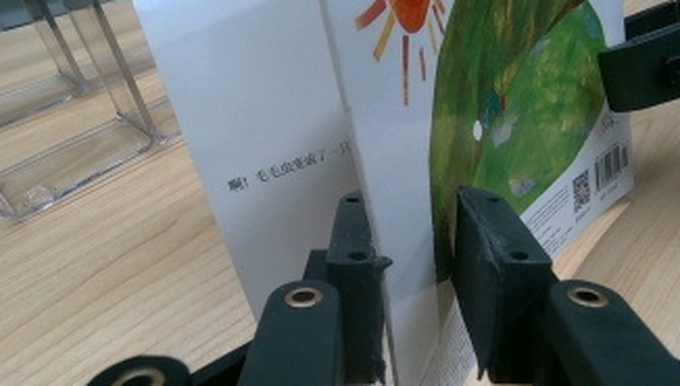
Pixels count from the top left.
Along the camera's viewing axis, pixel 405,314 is 4 inches out.
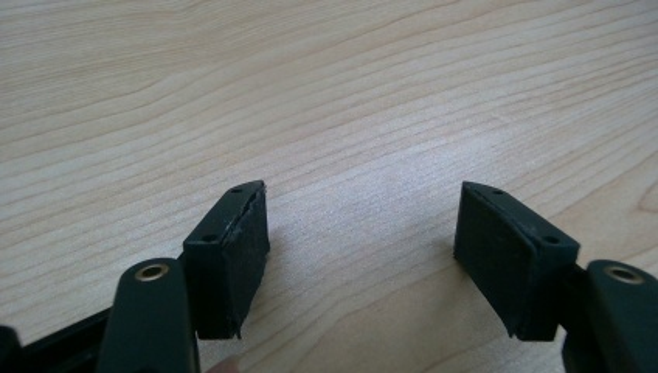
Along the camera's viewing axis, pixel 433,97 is 6 inches out.
